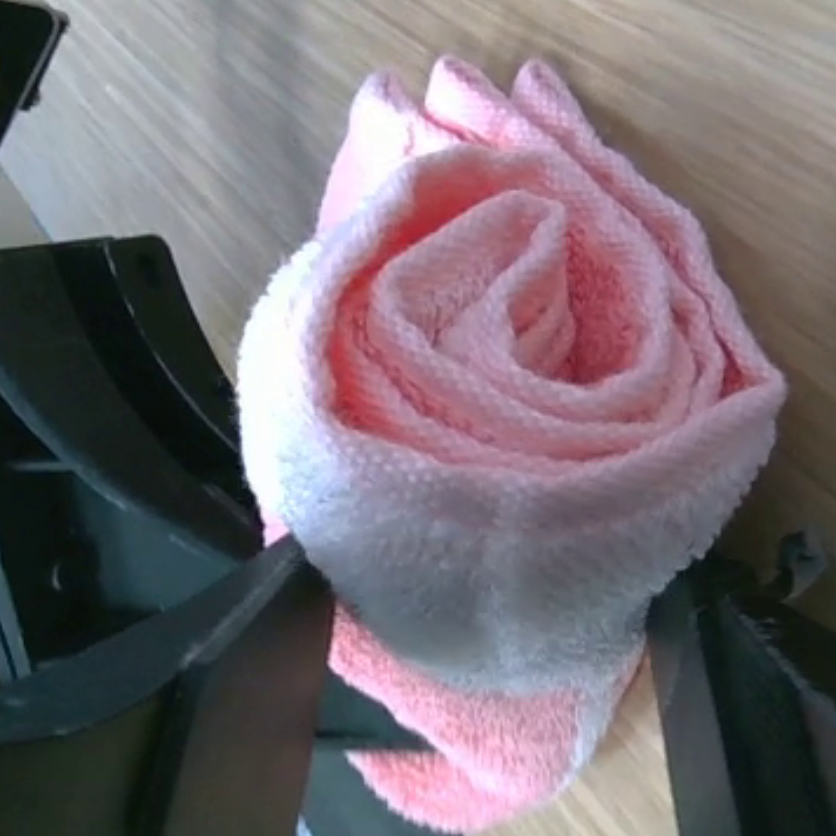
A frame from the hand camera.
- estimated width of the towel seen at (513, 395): 6.5 cm
